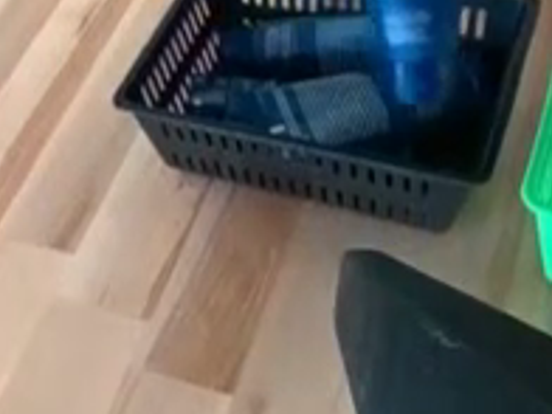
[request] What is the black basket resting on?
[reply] A light wood-plank surface
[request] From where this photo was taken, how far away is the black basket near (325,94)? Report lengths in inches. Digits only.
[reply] 16.7
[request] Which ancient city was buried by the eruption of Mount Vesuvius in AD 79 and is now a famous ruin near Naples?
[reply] Pompeii
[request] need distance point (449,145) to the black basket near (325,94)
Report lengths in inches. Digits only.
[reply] 2.3
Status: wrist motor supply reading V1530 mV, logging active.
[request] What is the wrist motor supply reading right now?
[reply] The wrist motor supply reading is V1530 mV.
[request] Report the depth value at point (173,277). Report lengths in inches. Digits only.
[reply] 15.8
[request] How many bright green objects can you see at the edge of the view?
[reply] One
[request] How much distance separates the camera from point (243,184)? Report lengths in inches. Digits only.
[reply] 16.9
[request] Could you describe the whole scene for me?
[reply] A black plastic basket with slotted sides sits on a light wood-plank surface, holding some dark and bluish items. Part of a bright green object shows at the right edge, and a dark, angular shape fills the lower right corner.
